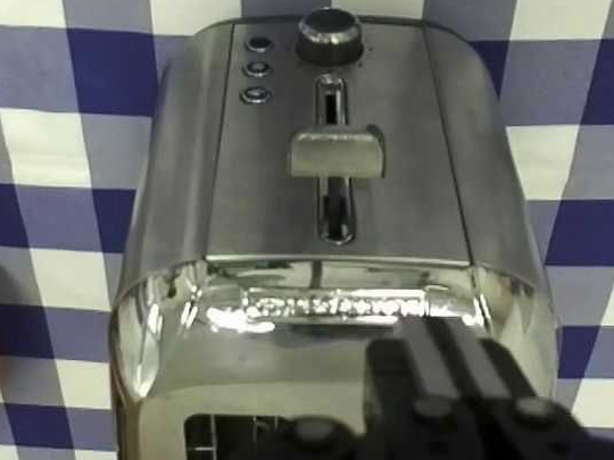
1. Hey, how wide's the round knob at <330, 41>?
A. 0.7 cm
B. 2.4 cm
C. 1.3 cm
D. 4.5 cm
B
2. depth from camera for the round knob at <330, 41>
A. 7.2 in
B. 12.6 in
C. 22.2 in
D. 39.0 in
B
